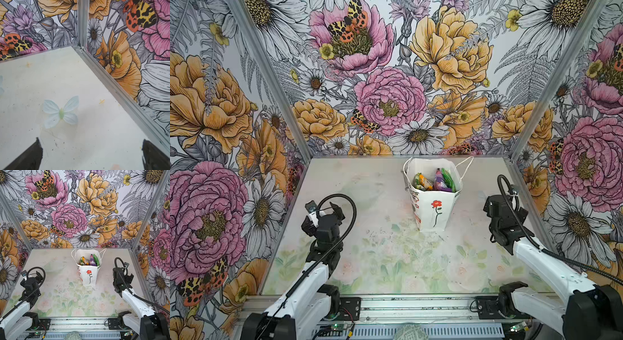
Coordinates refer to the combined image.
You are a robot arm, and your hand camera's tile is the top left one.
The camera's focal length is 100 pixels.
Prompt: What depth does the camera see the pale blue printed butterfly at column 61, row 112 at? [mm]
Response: 292

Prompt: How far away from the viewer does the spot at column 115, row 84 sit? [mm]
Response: 423

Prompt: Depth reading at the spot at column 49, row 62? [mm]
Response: 421

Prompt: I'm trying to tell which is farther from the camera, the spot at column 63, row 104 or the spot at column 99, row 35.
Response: spot at column 99, row 35

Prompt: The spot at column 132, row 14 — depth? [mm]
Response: 286

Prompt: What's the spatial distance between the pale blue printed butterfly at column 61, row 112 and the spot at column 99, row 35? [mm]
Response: 335

